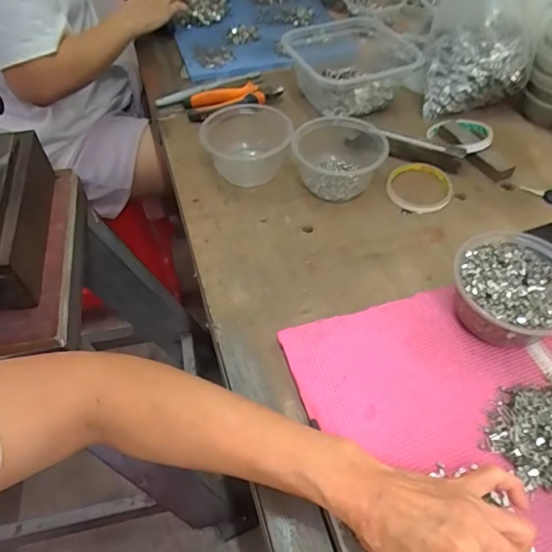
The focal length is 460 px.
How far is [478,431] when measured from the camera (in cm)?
38.8

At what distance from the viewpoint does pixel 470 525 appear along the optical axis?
0.29 metres

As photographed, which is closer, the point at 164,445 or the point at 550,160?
the point at 164,445

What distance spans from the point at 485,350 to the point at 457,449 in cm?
10.5

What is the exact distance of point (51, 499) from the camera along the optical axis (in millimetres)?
1083

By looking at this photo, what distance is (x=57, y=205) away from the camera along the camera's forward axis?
0.61m

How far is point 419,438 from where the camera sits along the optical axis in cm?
38.5

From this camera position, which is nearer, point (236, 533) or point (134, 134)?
point (134, 134)

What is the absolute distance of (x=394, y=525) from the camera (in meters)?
0.30

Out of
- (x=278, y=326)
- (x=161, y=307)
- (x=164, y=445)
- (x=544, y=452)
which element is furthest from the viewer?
(x=161, y=307)

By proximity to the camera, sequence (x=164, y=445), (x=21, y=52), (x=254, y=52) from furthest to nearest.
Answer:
(x=254, y=52), (x=21, y=52), (x=164, y=445)

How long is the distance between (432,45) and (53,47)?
568mm

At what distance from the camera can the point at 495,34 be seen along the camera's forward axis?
2.137 ft

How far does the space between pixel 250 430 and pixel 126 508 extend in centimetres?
66.2

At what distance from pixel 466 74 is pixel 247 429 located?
0.60m

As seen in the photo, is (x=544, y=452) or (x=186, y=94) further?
(x=186, y=94)

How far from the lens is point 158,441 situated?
33.3 cm

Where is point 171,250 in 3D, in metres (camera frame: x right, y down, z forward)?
(-0.342, -0.083, 1.501)

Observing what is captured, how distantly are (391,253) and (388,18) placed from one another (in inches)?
21.29

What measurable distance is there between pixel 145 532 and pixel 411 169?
2.902 feet

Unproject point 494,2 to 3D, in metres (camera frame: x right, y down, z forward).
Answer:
(0.298, -0.373, 0.627)

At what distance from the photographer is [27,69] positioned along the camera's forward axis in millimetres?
697

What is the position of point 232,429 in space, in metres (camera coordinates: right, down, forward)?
(-0.031, 0.110, 0.330)
